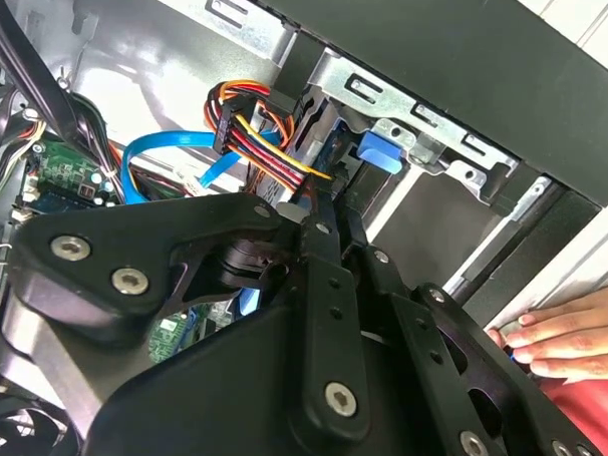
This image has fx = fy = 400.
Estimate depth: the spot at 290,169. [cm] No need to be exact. 16
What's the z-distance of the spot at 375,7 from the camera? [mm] 111
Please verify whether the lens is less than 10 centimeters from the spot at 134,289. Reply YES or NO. YES
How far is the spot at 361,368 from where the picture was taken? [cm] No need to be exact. 7
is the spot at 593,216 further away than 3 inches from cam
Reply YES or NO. YES
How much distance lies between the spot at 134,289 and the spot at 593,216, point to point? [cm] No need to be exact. 16
